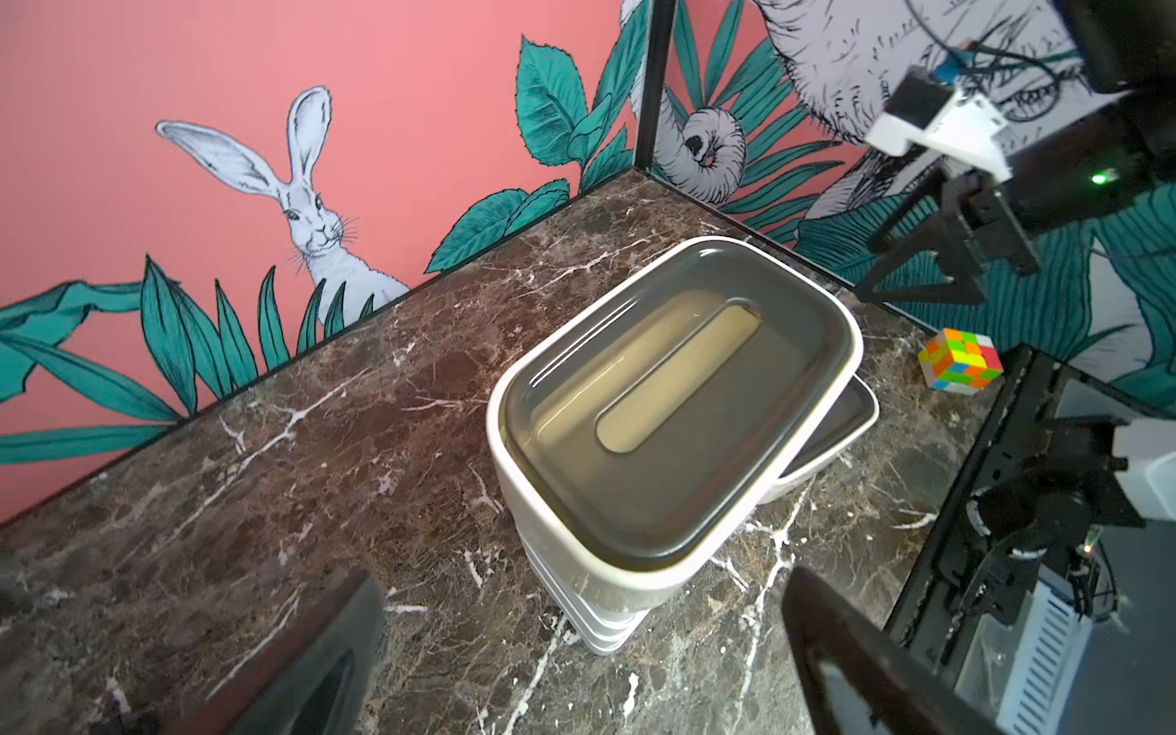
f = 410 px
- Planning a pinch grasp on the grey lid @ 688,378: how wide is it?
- about 10.8cm
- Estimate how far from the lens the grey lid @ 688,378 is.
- about 20.6cm
